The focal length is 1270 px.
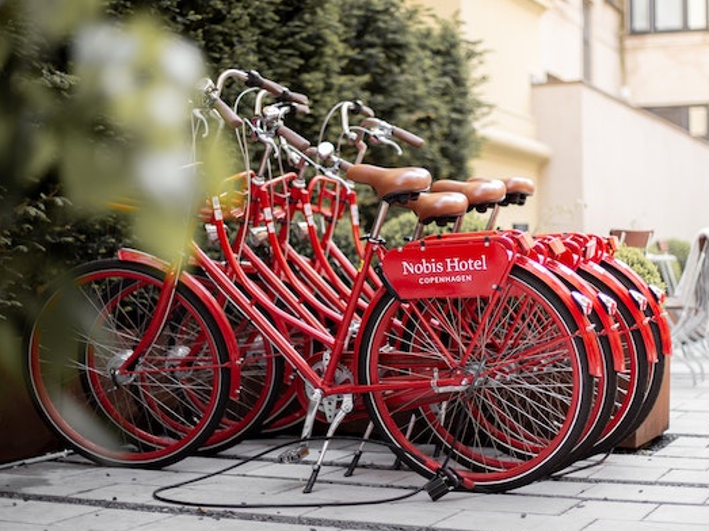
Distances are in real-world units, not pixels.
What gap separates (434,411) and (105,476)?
47.6 inches

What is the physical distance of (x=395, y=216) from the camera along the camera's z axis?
10.1m

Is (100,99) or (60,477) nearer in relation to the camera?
(100,99)

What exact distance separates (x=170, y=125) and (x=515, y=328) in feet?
10.9

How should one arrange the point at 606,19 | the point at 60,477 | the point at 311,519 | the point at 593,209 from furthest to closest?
the point at 606,19 → the point at 593,209 → the point at 60,477 → the point at 311,519

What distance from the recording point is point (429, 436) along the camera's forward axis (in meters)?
5.11

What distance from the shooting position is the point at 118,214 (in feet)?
2.86

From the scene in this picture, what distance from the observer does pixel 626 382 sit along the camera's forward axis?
476cm

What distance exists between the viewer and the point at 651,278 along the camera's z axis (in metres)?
5.83

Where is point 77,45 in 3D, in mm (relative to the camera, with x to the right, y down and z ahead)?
(-160, -127, 737)

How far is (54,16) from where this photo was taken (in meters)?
0.70

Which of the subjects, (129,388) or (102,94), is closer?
(102,94)

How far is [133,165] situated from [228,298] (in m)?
3.86

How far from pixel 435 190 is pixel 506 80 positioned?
34.9 feet

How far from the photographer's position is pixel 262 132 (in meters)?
4.64

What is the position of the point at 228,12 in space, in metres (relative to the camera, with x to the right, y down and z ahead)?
(-0.64, -1.28, 6.47)

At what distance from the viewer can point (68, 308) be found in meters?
0.93

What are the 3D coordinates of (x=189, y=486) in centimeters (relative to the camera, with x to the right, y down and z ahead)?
(-57, 76, 436)

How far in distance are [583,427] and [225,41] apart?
342 centimetres

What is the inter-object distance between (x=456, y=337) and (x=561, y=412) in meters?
0.59

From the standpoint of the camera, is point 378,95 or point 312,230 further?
point 378,95

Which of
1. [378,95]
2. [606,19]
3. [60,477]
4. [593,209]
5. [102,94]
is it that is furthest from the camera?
[606,19]

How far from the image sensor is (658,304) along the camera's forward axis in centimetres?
484
